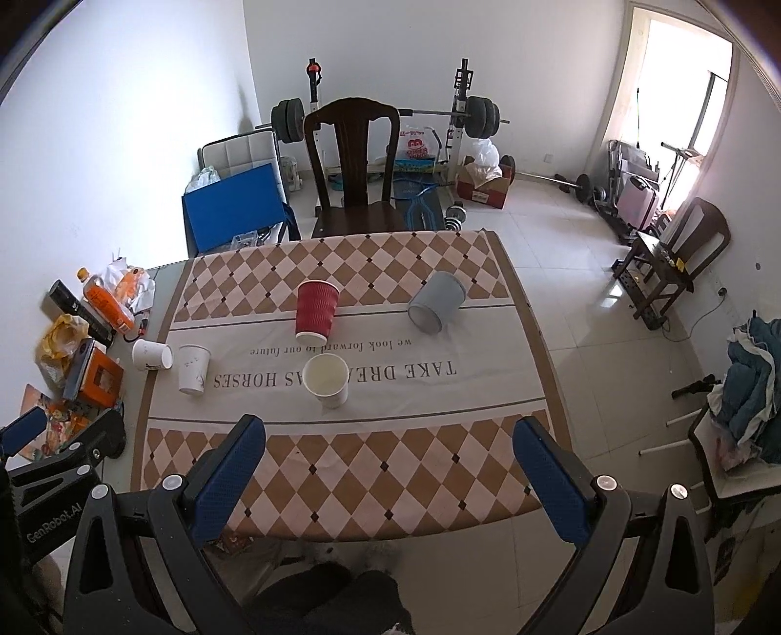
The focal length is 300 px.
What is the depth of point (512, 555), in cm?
87.0
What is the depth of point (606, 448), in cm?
108.6
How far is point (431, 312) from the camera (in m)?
0.549
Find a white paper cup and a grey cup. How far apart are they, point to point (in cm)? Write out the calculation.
White paper cup: at (326, 373), depth: about 47.2 cm
Grey cup: at (443, 294), depth: about 56.7 cm
Offset across the image: about 24.6 cm
Depth offset = 56.7 - 47.2 = 9.5 cm
Total distance = sqrt(offset across the image^2 + depth offset^2) = sqrt(24.6^2 + 9.5^2) = 26.4 cm
